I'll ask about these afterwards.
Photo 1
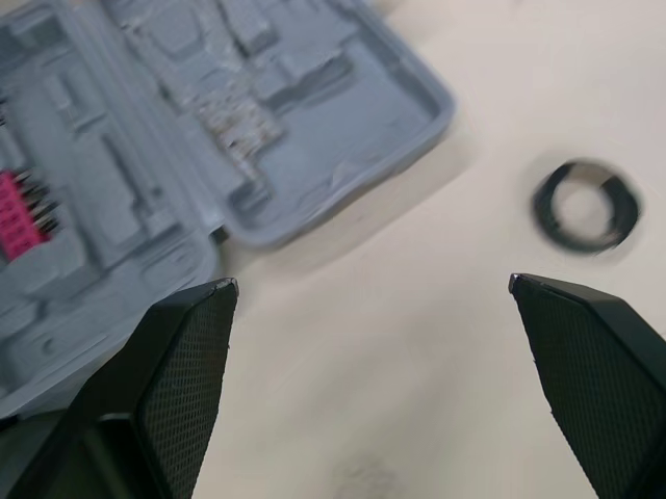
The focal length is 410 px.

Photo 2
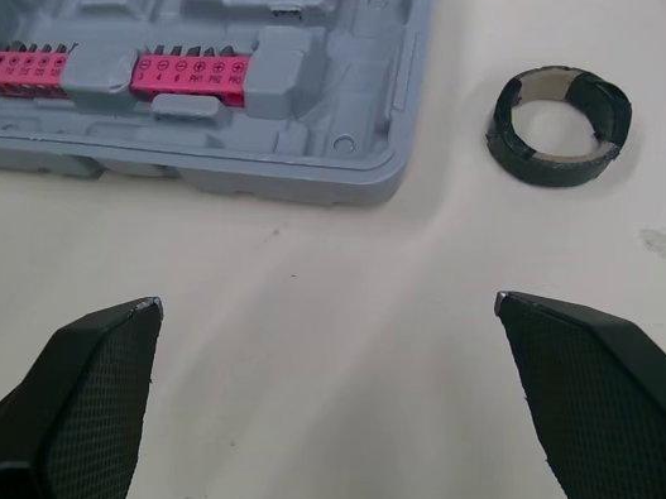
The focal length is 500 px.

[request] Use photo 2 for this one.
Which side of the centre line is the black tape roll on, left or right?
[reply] right
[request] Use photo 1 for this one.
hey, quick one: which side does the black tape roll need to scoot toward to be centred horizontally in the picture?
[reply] left
